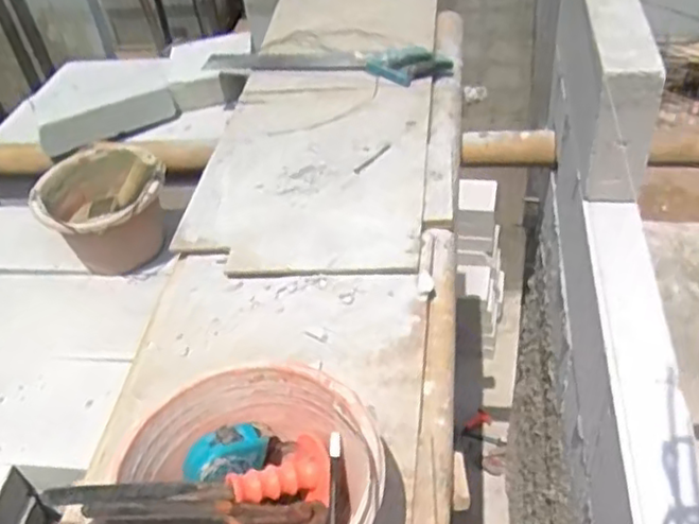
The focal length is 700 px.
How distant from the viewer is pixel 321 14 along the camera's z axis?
165.4 centimetres

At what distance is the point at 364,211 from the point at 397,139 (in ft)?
0.767

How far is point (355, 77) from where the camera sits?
4.696ft

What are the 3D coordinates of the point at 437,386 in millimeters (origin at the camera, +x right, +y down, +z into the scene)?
(110, 155, 867)

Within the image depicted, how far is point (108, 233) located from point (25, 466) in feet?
1.357

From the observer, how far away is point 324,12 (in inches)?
65.39

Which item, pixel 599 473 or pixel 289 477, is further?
pixel 599 473

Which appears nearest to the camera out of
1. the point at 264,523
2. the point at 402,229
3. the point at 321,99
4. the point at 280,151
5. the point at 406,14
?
the point at 264,523

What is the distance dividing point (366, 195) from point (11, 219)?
3.111ft

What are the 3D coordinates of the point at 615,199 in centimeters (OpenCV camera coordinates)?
(36.6, -8.5, 95.0)

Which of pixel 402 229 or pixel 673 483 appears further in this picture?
pixel 402 229

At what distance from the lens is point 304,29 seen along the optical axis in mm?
1618

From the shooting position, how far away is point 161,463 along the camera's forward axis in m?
0.694

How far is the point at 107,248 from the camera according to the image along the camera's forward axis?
1300 millimetres

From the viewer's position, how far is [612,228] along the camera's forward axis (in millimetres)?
926

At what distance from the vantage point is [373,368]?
34.35 inches

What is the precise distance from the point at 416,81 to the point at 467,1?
143.1 centimetres

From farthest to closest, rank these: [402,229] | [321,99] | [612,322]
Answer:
[321,99] → [402,229] → [612,322]

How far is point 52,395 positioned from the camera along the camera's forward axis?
3.791 ft

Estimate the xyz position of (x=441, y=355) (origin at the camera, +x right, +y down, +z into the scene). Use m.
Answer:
(0.120, 0.122, 0.908)

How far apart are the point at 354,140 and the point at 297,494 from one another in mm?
713

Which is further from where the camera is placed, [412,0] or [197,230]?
[412,0]

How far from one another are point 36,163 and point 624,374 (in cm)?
151.3
